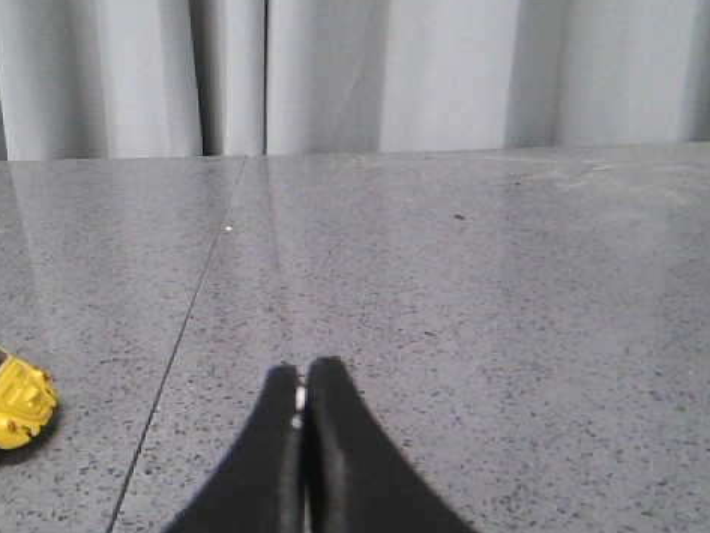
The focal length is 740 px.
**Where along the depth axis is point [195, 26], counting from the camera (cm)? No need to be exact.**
The camera is 66 centimeters from point [195, 26].

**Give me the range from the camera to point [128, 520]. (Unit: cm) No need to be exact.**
Around 25 centimeters.

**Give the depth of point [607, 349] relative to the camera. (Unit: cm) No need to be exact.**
Roughly 36 centimeters.

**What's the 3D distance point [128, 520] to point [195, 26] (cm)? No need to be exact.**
About 52 centimeters.

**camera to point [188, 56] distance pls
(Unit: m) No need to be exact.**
Somewhere near 0.67 meters.

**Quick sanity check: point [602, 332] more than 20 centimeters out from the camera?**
yes

